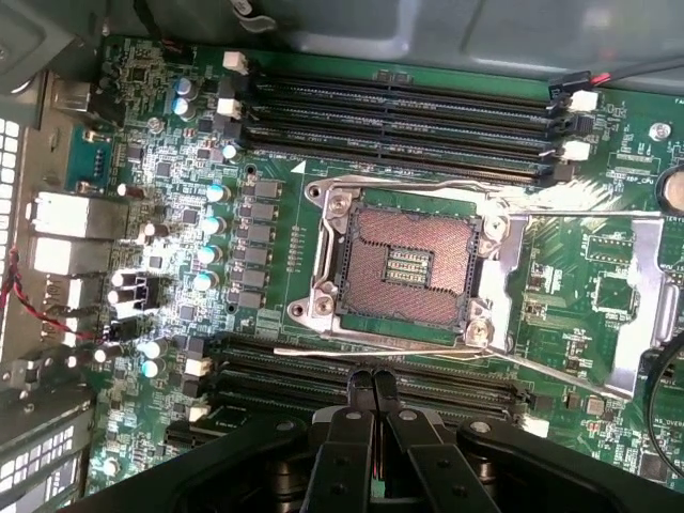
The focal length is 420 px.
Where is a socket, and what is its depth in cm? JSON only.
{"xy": [401, 262], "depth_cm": 19.3}
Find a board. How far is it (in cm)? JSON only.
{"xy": [161, 160], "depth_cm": 20.4}
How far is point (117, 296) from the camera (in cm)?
19.4
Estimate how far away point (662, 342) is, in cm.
12.4
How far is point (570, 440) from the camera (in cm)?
18.8
